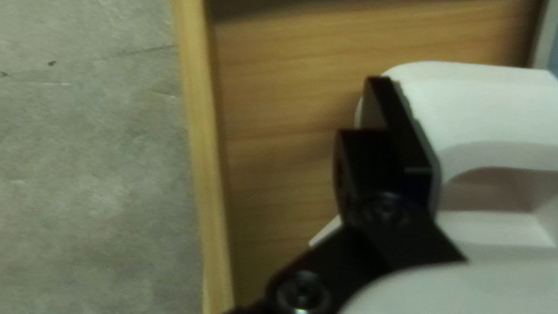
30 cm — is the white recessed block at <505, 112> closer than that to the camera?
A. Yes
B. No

A. Yes

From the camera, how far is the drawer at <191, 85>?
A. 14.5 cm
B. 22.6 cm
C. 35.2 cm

A. 14.5 cm

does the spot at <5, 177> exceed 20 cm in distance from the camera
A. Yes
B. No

A. Yes

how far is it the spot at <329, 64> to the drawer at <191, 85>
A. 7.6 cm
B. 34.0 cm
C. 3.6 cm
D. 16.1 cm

A. 7.6 cm

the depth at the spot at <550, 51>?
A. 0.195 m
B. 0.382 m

A. 0.195 m

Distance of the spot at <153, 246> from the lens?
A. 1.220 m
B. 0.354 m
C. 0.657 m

B. 0.354 m

